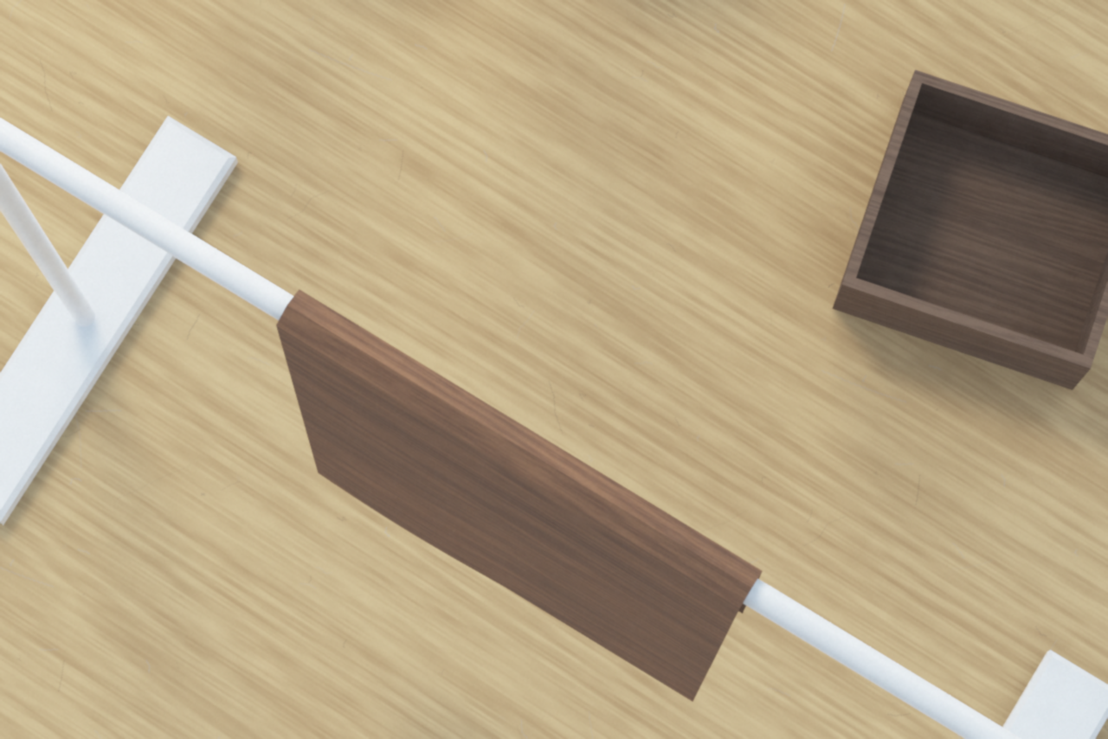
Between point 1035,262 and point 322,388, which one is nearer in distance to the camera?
point 322,388

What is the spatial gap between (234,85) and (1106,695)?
0.393 meters

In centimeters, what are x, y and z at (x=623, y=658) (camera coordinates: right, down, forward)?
(2.4, 9.8, 124.5)

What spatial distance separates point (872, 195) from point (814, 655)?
16.9 cm

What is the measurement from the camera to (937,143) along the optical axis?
1.373 m

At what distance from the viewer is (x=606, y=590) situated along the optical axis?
112.1 centimetres

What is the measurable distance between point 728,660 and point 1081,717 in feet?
0.423

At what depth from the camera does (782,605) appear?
1005 millimetres

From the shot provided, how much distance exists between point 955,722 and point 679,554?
87mm

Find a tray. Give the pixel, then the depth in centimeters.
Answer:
(987,233), 136.7 centimeters

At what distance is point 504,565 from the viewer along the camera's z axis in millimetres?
1202

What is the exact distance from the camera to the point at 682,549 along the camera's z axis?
1004mm

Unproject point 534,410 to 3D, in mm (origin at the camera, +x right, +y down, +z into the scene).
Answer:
(-7, 15, 1358)

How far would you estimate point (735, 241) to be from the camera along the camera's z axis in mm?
1369

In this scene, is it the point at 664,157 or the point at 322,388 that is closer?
the point at 322,388

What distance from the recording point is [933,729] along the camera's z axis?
1.338 metres

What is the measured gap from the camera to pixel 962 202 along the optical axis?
1369mm
